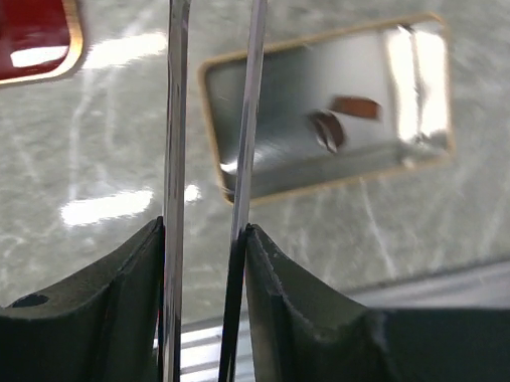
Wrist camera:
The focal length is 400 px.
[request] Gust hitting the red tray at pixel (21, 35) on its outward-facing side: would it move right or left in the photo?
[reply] right
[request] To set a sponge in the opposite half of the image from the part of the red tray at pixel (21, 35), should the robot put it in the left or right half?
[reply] right
